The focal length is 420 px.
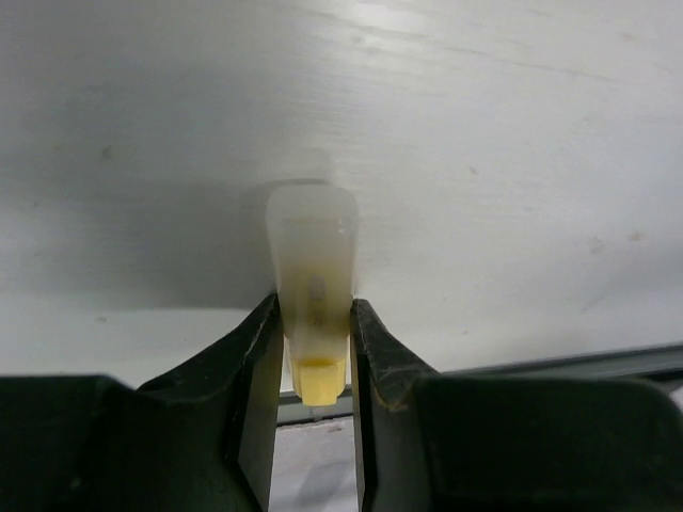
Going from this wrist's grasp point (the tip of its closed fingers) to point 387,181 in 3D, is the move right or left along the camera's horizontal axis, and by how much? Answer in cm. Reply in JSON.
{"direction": "right", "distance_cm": 2.1}

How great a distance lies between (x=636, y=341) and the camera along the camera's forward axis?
0.266 meters

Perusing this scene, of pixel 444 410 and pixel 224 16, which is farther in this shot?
pixel 224 16

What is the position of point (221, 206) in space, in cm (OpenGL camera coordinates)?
(-3.0, 1.4, -11.2)

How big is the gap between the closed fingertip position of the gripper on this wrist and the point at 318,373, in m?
0.028

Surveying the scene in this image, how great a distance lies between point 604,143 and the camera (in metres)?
0.126

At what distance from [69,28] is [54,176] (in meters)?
0.035

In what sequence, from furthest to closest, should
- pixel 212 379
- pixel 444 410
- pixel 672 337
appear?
pixel 672 337, pixel 212 379, pixel 444 410

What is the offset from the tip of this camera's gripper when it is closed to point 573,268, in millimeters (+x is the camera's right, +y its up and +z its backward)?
(108, 13, -29)

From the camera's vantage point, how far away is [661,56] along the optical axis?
0.107 metres

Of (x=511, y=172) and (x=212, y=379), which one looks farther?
(x=511, y=172)

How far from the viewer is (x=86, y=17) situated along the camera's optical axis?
7.4 cm

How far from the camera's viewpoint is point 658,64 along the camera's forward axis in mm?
109

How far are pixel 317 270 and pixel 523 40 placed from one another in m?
0.081

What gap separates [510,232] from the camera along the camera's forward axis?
149mm

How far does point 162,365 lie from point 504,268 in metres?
0.141

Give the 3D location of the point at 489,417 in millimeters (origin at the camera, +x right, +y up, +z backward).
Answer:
(12, -12, -32)

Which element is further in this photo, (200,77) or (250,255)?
(250,255)

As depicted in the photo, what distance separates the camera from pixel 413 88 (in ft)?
0.323

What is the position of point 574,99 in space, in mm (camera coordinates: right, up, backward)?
(65, 43, -111)

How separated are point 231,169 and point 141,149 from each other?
0.021m

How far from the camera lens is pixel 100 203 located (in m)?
0.103

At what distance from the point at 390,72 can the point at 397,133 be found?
0.055 feet

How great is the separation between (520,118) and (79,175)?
0.112m

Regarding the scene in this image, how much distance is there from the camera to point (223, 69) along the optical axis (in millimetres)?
86

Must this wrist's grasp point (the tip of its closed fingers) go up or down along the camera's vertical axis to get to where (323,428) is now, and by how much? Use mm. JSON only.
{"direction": "down", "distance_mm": 83}

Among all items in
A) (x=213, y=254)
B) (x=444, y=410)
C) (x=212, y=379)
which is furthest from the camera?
(x=213, y=254)
